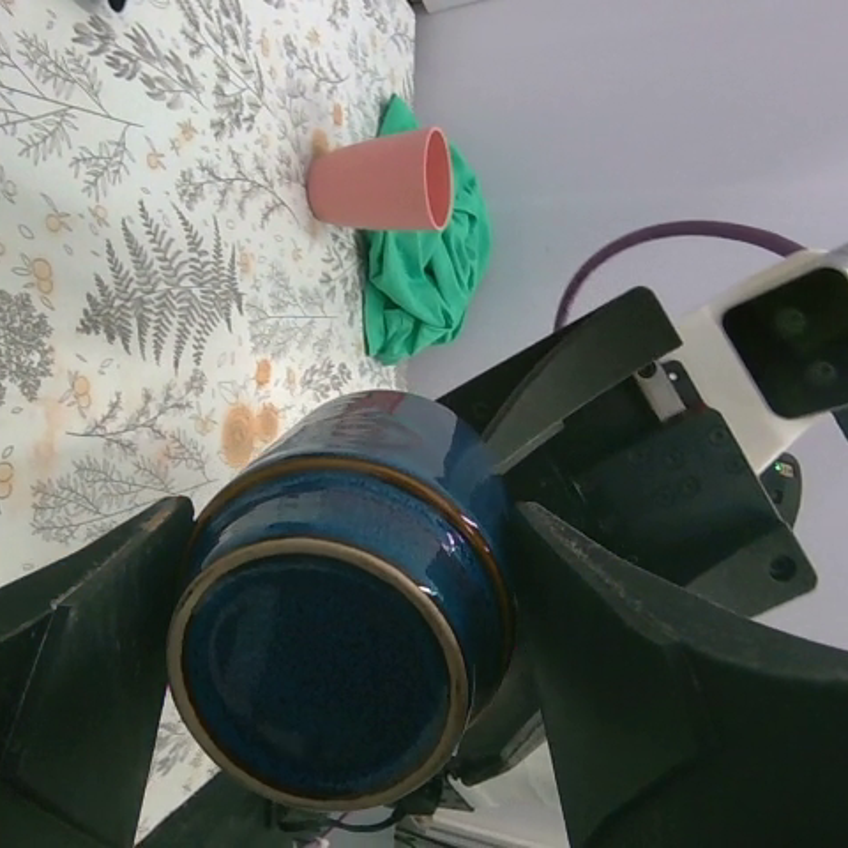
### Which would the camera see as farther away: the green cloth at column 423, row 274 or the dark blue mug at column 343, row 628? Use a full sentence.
Out of the green cloth at column 423, row 274 and the dark blue mug at column 343, row 628, the one further from the camera is the green cloth.

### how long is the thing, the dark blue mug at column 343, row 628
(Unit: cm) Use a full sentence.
A ruler laid along the dark blue mug at column 343, row 628 would read about 8.8 centimeters.

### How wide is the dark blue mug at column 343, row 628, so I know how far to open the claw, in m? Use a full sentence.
The dark blue mug at column 343, row 628 is roughly 0.058 meters across.

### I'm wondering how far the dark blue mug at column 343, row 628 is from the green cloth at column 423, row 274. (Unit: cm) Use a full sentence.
Taking depth into account, the green cloth at column 423, row 274 and the dark blue mug at column 343, row 628 are 61.1 centimeters apart.

